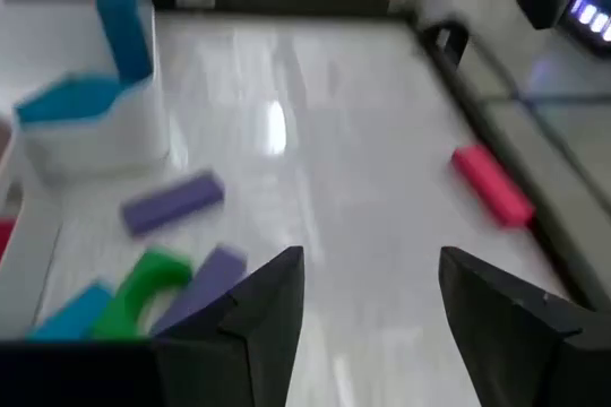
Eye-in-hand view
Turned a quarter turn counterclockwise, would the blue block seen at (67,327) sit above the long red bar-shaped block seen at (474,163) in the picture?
No.
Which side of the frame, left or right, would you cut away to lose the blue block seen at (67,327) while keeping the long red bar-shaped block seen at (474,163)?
Left.
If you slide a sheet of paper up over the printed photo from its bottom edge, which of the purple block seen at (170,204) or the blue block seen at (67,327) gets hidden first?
The blue block.
